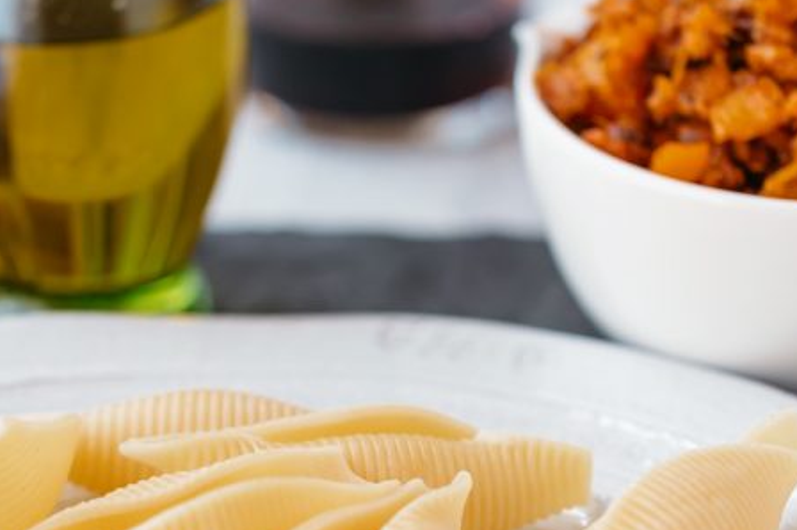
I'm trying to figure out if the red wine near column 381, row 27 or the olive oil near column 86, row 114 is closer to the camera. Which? The olive oil.
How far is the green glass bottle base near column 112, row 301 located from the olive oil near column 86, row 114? Roughly 4.5cm.
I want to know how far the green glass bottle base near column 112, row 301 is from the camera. Roughly 69.8cm.
